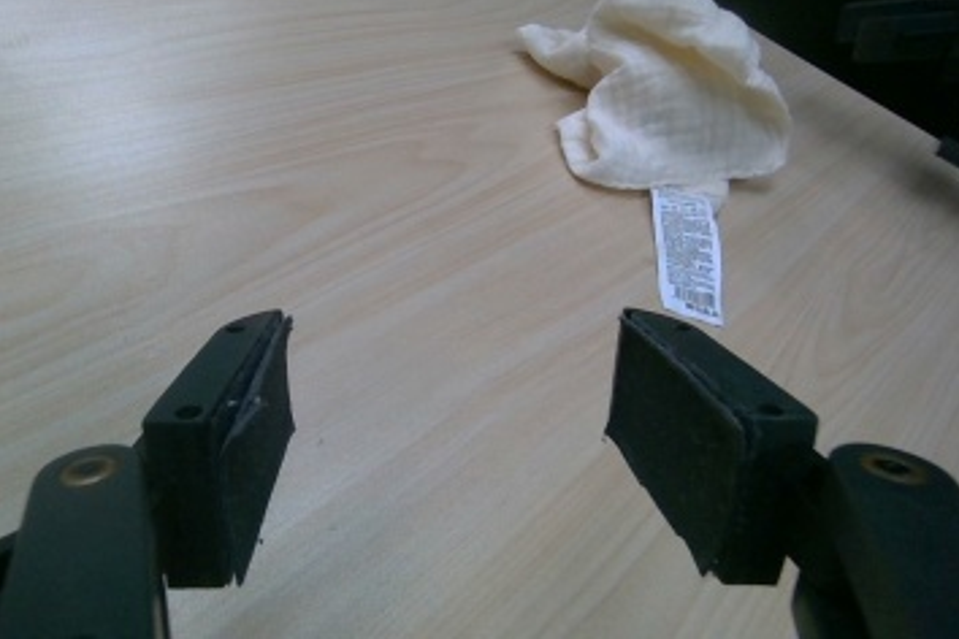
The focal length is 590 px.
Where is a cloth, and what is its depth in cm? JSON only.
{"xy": [670, 90], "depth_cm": 31.1}
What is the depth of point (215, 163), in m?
0.23
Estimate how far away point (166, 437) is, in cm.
6.8
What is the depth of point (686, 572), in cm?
17.6
